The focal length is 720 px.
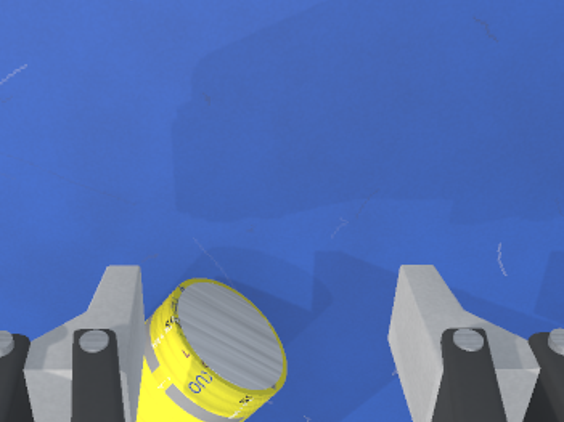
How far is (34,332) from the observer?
0.183m

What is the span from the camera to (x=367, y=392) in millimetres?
202

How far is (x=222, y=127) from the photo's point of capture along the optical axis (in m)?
0.153

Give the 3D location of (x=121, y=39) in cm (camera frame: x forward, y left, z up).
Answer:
(14.0, 3.2, 3.4)

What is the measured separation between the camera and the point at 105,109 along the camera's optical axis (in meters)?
0.149

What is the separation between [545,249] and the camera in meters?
0.177

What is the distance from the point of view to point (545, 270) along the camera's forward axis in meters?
0.180

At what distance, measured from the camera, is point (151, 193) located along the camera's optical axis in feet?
0.528

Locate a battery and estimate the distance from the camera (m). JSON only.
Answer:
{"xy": [192, 385], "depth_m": 0.152}

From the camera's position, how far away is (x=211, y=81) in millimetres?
147
